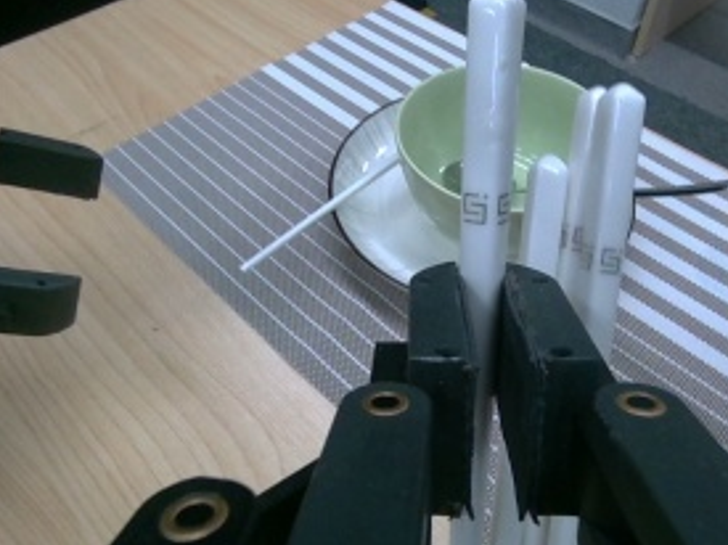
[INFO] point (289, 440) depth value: 28.4 cm
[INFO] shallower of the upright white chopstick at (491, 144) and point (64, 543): the upright white chopstick at (491, 144)
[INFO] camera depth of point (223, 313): 33.2 cm
